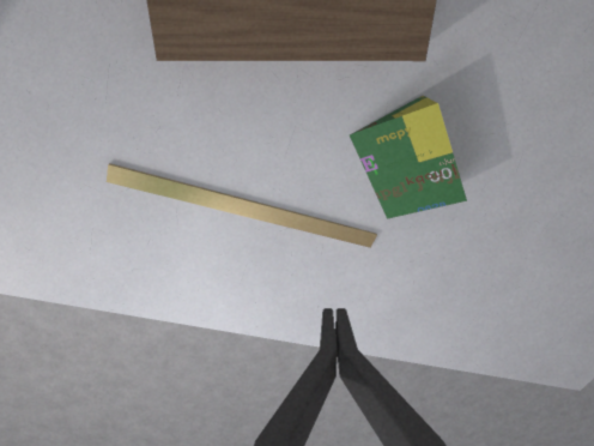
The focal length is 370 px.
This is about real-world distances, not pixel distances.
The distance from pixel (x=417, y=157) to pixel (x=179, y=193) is 0.219 metres.
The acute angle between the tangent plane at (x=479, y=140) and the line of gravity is 90 deg.
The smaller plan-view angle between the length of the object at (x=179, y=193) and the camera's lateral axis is 20 deg.
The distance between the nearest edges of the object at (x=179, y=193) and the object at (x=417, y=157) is 0.019 metres.
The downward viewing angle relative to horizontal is 59 deg.
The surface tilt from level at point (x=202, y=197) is 1 deg.
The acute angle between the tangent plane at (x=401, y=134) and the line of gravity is 67 deg.
